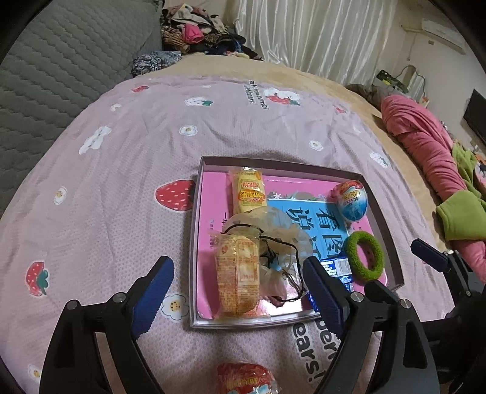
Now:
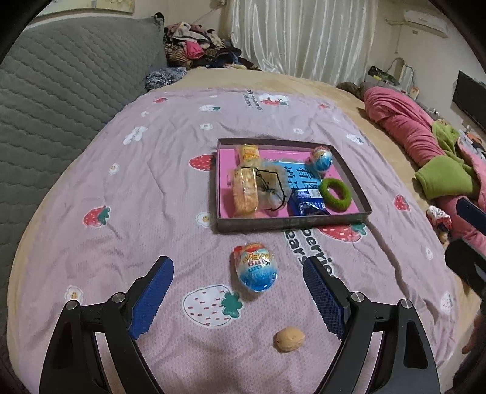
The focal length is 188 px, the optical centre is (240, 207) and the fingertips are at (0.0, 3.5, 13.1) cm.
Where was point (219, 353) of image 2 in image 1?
out of view
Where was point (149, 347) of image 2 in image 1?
out of view
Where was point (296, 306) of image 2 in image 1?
out of view
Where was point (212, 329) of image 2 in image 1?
out of view
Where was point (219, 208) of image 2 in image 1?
[195, 292]
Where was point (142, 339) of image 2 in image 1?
out of view
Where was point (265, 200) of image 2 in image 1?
[270, 285]
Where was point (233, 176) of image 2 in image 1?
[219, 247]
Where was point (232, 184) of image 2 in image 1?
[217, 255]
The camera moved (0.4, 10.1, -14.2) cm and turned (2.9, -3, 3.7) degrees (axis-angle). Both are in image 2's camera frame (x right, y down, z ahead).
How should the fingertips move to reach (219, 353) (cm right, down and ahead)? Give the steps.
Match in image 1: out of view, so can't triangulate
Depth ≈ 17.6 cm
Right of the camera ≈ -2.5 cm
Down from the camera ≈ 17.8 cm
Offset = (right, down, depth) - fingertips = (-2.5, 17.8, 17.6) - (0.0, 3.5, 13.1) = (-2.5, 14.3, 4.5) cm
Is that point where the fingertips would close? no
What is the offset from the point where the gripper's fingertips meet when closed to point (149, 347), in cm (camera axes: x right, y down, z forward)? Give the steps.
Match in image 1: out of view, so can't triangulate
Depth ≈ 16.2 cm
Right of the camera ≈ -11.1 cm
Down from the camera ≈ 17.2 cm
Offset = (right, down, depth) - fingertips = (-11.1, 17.2, 16.2) - (0.0, 3.5, 13.1) = (-11.1, 13.7, 3.1) cm
Is that point where the fingertips would close? no
